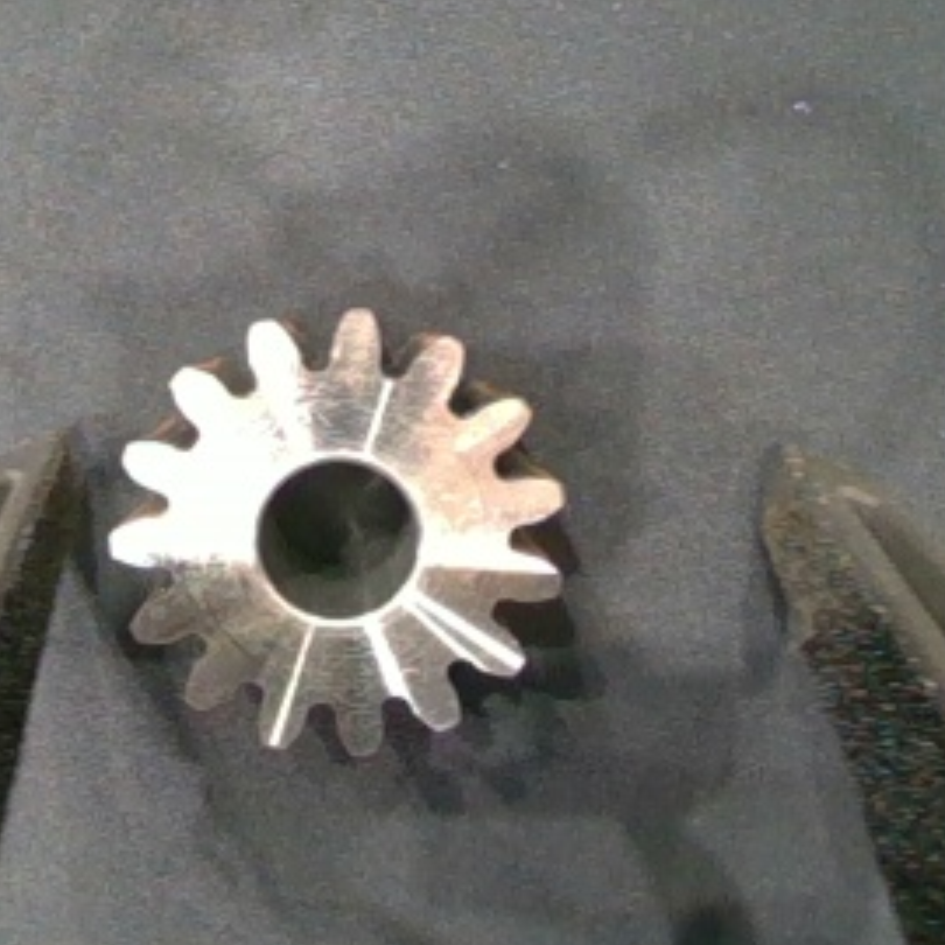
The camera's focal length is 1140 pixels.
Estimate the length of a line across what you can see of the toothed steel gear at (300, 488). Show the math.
Real size ~ 3.6 cm
Edges: (194, 368), (453, 662)
Size in pixels = sqrt((453 - 194)**2 + (662 - 368)**2) = 392 px
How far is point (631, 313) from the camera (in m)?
0.126
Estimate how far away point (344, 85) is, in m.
0.122
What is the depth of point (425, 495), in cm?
10.4
